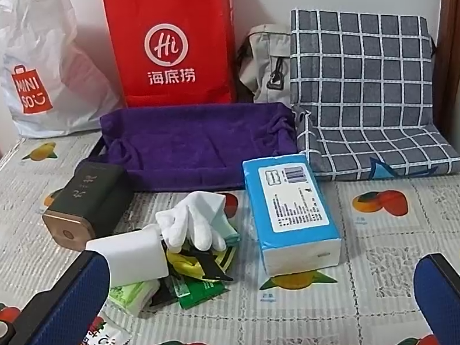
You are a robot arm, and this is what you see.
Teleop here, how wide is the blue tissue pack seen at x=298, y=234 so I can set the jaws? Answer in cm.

The blue tissue pack seen at x=298, y=234: about 8.7 cm.

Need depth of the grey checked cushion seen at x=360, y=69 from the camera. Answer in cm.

I'd estimate 61.2 cm.

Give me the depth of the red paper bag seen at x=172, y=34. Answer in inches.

Roughly 24.7 in from the viewpoint.

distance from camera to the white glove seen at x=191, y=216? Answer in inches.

The depth is 15.7 in.

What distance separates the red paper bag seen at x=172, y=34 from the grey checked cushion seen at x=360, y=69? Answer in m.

Just about 0.348 m.

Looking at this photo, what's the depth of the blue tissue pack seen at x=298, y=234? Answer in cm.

Estimated at 38.3 cm.

